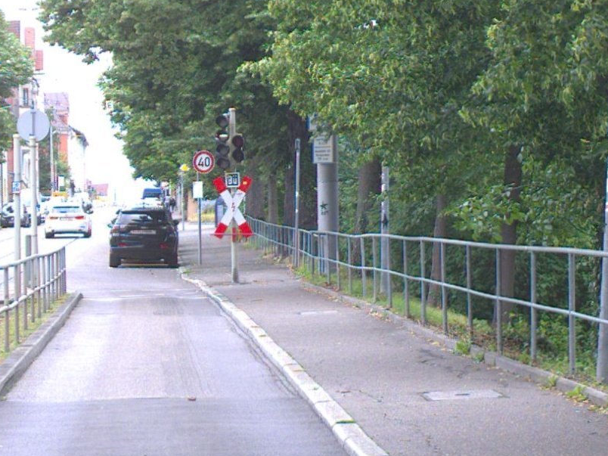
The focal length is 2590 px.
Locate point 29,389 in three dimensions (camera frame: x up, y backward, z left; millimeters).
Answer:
(-1296, -20821, 2207)

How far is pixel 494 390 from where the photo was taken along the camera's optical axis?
19336mm

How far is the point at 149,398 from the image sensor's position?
20.4 meters

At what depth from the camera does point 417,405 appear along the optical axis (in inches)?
713

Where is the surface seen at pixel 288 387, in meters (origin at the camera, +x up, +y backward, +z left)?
(-1.33, -21.90, 0.13)

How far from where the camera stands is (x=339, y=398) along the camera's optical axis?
62.4 ft

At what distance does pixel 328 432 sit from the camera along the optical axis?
16.9 metres

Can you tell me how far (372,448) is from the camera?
15057mm

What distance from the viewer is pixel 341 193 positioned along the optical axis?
6239 cm

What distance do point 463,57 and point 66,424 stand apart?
19.4 ft

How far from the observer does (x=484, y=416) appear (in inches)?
662

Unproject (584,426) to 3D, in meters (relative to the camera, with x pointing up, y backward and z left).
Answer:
(-1.20, -15.86, -1.70)

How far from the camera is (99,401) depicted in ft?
66.7
